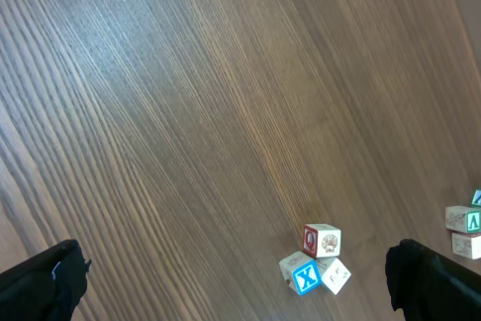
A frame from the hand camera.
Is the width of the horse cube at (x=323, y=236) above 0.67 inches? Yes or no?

yes

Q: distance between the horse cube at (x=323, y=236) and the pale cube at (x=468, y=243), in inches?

9.6 inches

